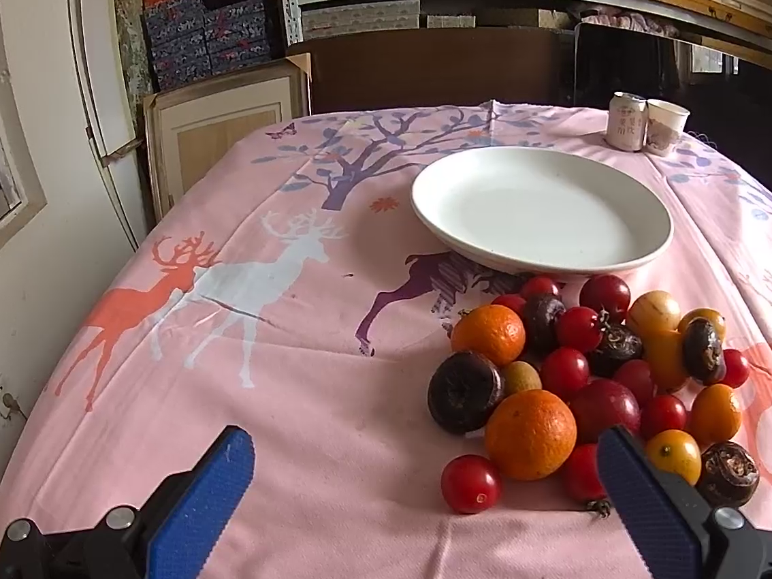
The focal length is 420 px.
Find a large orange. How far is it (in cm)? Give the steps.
Location: (530, 435)
Edges: (497, 467), (563, 402)
Size in pixels = √((563 - 497)² + (467 - 402)²) = 93 px
Real size ≈ 4.5 cm
Distance from the camera = focal length × real size / size in pixels = 420 × 4.5 / 93 = 20.3 cm
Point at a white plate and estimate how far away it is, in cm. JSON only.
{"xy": [507, 208], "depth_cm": 41.7}
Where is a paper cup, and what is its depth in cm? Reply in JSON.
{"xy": [666, 124], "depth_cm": 53.4}
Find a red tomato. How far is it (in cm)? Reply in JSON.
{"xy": [470, 478], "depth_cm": 18.4}
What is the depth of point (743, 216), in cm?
40.9
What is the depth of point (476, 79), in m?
1.203
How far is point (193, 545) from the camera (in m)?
0.070
